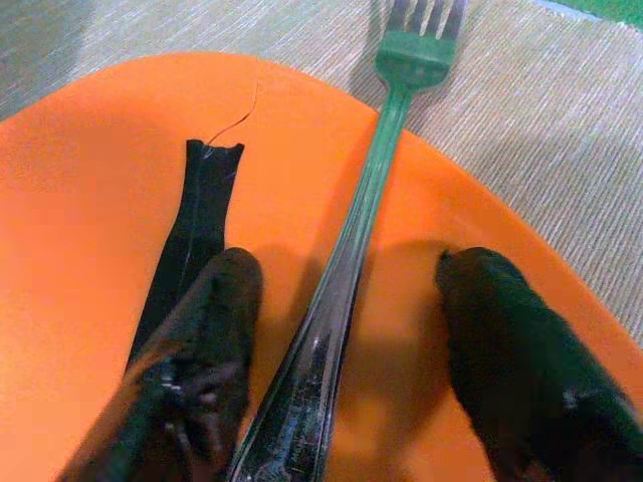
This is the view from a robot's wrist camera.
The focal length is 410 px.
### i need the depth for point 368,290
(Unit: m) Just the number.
0.102

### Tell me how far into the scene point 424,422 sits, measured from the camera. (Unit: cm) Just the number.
8.7

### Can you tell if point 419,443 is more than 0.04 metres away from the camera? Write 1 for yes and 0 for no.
1

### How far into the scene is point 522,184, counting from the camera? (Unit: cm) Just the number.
11.8

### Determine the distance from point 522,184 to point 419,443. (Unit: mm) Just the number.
77

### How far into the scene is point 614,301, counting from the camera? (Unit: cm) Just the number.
10.1

